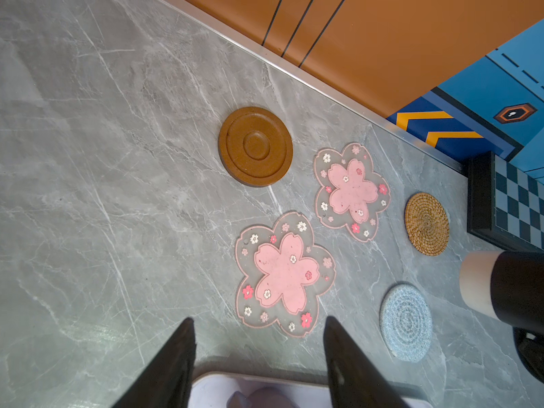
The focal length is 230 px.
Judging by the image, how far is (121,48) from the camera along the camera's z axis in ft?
0.92

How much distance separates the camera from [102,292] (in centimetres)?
23.6

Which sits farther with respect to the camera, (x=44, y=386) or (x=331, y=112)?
(x=331, y=112)

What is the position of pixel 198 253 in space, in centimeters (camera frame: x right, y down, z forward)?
(-9.1, 5.7, 27.9)

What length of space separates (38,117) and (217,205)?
0.703 ft

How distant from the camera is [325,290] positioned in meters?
0.34

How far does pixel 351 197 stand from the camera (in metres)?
0.38

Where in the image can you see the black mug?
(542, 289)

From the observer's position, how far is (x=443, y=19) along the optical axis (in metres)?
0.30

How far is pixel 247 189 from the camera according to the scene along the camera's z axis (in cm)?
31.6

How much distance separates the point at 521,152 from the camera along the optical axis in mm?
470

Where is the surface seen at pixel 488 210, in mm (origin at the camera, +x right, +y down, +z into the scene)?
(407, 11, 454)

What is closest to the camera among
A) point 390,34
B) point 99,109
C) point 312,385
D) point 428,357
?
point 99,109

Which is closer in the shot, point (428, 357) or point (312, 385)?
point (312, 385)

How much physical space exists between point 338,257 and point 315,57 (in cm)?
31.0

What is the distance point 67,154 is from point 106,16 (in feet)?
0.59

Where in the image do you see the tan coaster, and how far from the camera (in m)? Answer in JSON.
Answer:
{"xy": [426, 223], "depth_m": 0.430}

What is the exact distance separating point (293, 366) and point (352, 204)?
0.23 m

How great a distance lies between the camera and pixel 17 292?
0.21 m
